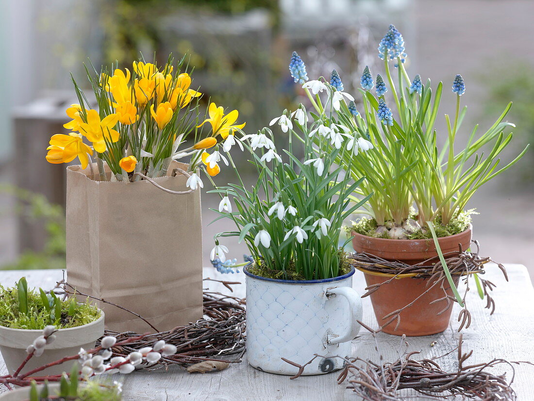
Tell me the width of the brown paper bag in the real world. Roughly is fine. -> 14 centimetres wide.
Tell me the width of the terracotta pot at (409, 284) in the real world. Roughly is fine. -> 10 centimetres wide.
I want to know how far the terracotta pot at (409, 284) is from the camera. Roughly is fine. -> Estimated at 94 centimetres.
